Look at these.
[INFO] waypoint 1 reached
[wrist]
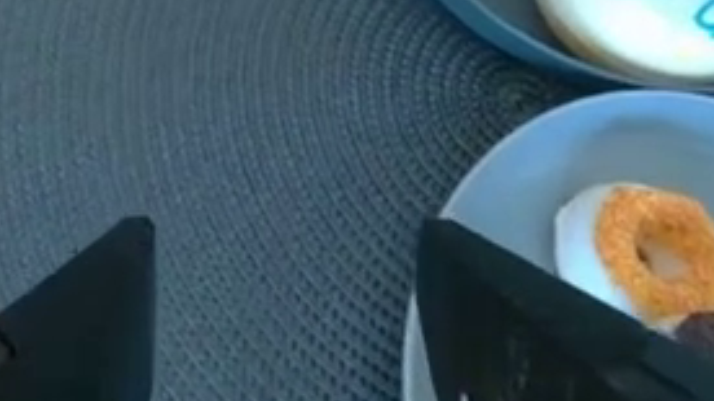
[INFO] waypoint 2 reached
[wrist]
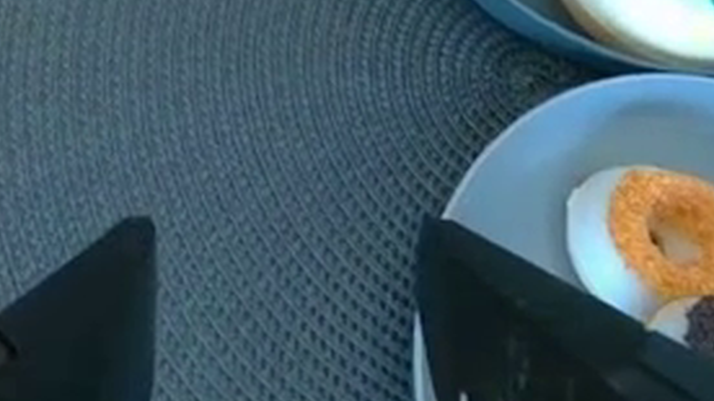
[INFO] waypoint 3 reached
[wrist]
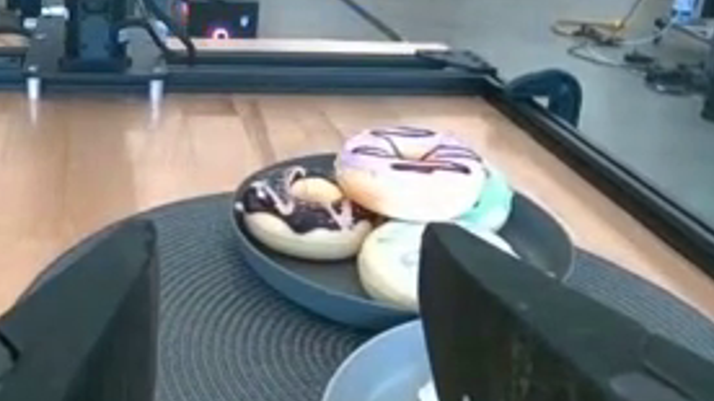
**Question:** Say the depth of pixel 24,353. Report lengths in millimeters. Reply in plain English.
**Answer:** Around 68 millimeters.

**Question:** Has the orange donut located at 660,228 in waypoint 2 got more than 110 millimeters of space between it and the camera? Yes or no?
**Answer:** yes

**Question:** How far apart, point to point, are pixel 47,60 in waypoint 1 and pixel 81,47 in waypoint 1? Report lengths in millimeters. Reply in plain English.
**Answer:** ~11 millimeters

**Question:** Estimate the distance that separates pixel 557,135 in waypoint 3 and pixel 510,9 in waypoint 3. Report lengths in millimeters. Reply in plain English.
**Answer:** About 3720 millimeters.

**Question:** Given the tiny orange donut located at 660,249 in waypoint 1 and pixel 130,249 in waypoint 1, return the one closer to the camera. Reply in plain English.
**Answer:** Pixel 130,249 in waypoint 1 is closer to the camera.

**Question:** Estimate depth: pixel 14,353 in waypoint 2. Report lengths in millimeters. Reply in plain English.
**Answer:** 67 millimeters, roughly.

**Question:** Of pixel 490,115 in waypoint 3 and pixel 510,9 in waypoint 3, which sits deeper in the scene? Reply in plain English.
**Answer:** The more distant is pixel 510,9 in waypoint 3.

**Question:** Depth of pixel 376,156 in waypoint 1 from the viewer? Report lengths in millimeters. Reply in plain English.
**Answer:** The depth is 270 millimeters.

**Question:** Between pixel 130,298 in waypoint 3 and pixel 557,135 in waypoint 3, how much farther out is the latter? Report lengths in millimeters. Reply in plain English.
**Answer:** Close to 624 millimeters.

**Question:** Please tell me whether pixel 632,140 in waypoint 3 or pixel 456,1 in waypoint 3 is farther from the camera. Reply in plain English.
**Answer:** Probably pixel 456,1 in waypoint 3.

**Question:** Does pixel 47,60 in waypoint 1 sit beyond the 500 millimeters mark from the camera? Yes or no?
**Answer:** no

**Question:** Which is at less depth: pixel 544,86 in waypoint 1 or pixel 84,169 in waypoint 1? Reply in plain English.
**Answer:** The closer one is pixel 84,169 in waypoint 1.

